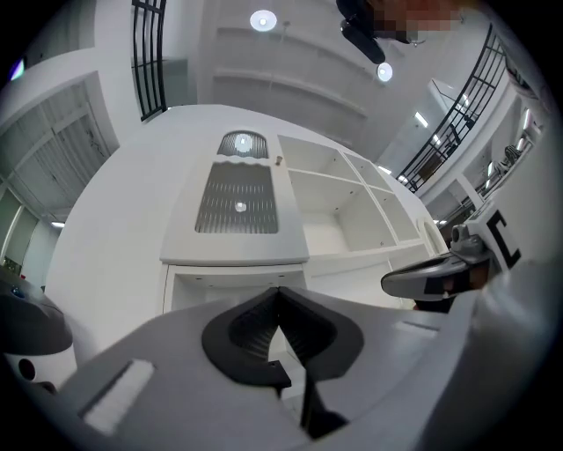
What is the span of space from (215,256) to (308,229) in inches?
18.78

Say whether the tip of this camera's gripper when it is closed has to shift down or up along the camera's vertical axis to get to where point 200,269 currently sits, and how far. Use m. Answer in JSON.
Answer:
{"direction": "down", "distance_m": 0.032}

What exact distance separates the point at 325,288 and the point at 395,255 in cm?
35.5

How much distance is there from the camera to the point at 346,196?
60.1 cm

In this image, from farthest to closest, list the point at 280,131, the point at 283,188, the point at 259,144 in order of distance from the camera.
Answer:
the point at 280,131, the point at 259,144, the point at 283,188

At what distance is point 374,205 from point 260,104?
4.598 metres

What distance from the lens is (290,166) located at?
0.770 metres

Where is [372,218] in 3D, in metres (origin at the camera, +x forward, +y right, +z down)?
(0.500, 0.399, -0.022)

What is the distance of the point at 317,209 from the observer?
2.158 ft

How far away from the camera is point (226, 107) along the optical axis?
1569 millimetres

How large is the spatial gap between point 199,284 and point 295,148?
750mm

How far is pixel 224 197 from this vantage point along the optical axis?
0.305 m

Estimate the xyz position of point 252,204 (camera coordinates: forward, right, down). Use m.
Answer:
(0.313, -0.063, -0.044)

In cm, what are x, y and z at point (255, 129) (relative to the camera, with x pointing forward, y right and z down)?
(56.1, -11.5, -45.8)

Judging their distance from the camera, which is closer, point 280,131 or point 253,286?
point 253,286

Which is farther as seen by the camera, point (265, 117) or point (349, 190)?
point (265, 117)

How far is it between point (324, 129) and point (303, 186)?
494.9cm

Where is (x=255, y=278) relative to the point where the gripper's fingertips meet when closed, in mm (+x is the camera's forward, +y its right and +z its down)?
(178, -62, 74)

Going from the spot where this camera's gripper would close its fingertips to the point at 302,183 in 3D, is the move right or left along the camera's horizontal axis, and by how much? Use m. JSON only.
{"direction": "right", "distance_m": 0.081}

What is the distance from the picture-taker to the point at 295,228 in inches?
11.71

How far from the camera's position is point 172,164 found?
65.4 cm

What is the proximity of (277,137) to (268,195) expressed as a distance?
0.388 meters

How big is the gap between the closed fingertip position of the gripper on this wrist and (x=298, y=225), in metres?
0.204

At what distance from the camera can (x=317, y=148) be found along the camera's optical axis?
68.9cm

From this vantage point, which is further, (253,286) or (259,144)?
(259,144)

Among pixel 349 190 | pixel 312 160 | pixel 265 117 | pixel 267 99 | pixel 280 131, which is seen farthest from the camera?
pixel 267 99

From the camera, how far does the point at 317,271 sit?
42.2 cm
